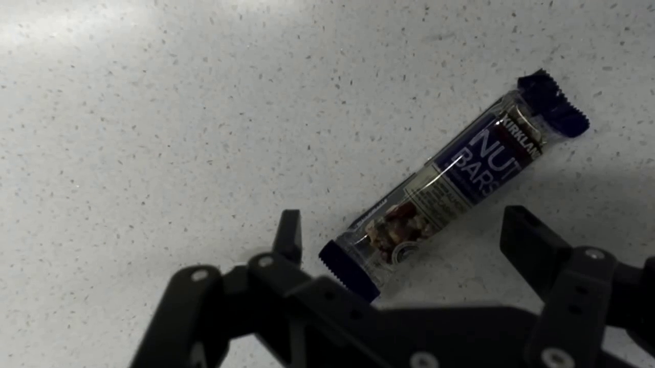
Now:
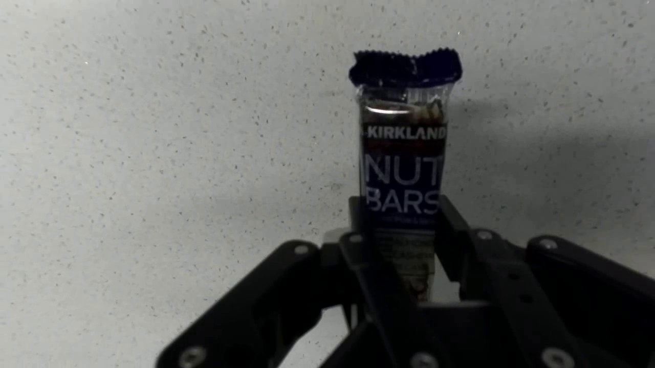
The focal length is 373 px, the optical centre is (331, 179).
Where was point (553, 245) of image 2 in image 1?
on the gripper
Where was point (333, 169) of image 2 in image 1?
[440, 140]
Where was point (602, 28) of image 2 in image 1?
out of view
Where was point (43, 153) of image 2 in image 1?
[58, 150]
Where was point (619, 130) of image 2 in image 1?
out of view
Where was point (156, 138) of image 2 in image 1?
[204, 117]
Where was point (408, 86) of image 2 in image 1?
moved
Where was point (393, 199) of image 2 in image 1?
moved
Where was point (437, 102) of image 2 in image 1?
moved
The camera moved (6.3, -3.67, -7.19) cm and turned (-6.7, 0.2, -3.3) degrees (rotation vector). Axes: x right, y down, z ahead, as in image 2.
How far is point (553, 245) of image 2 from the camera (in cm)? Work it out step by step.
In image 1: it moves with the camera, so can't triangulate
Depth by eye: about 11.9 cm
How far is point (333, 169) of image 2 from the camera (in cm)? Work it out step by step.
In image 1: (440, 140)
Lens distortion: small
Corrected for the turn = (440, 140) rotated by (6.7, -0.2, 3.3) degrees = (444, 102)
Shift in x = 444 - 333 = 111 px
Pixels from centre = 444 - 331 = 113 px
Depth = (focal length * move right - pixels from centre * move ahead) / shift = (373 * 6.3 - 113 * (-7.19)) / 111 = (2349.9 - (-812.47)) / 111 = 3162.37 / 111 = 28.5 cm
